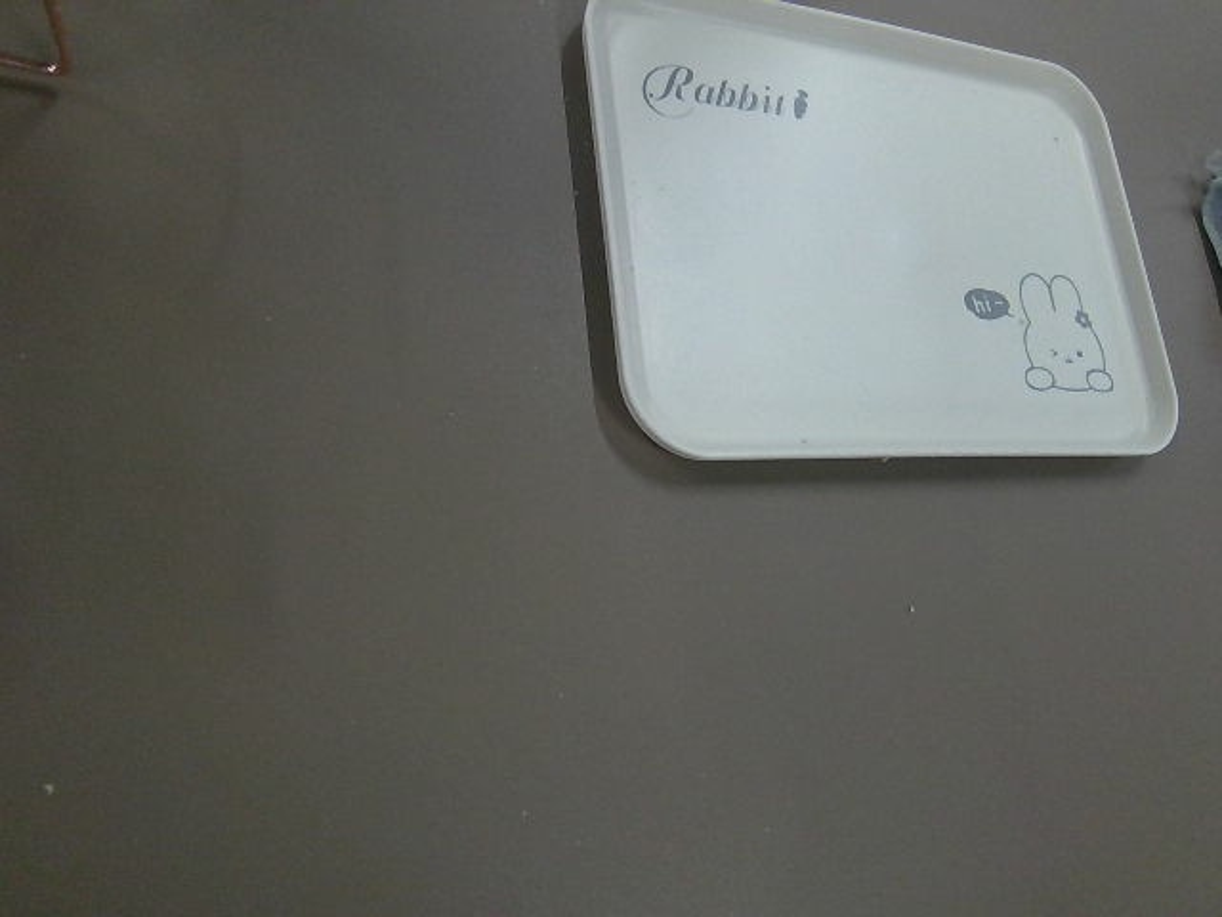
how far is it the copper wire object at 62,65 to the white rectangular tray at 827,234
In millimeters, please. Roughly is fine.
roughly 306 mm
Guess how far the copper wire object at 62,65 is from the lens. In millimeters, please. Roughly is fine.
roughly 300 mm
